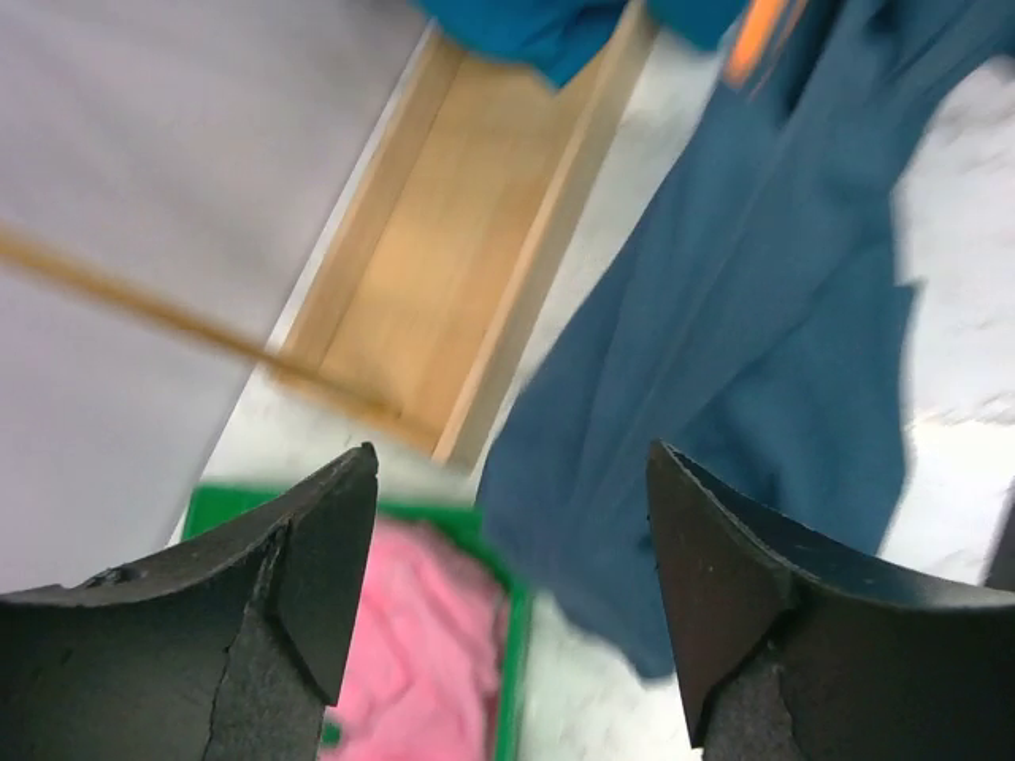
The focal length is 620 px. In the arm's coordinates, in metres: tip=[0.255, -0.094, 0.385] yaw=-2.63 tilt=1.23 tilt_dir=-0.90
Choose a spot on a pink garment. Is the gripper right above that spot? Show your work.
Pink garment: at (421, 685)
Going straight down, the gripper lands at: (719, 543)
Error right in the picture ≈ -0.230 m
Error up in the picture ≈ -0.106 m
Picture right, in the arm's axes = (cos(yaw), sin(yaw)) = (cos(-2.63), sin(-2.63)) = (-0.872, -0.490)
Picture up, in the arm's axes = (-sin(yaw), cos(yaw)) = (0.490, -0.872)
Move = error right × picture right + error up × picture up = -0.230 × (-0.872, -0.490) + (-0.106) × (0.490, -0.872) = (0.149, 0.205) m
Goal = tip + move = (0.255, -0.094) + (0.149, 0.205) = (0.404, 0.111) m
Length of the move = √(0.149² + 0.205²) = 0.253 m
Lined up (within 0.02 m)? 0.253 ≥ 0.02, so no
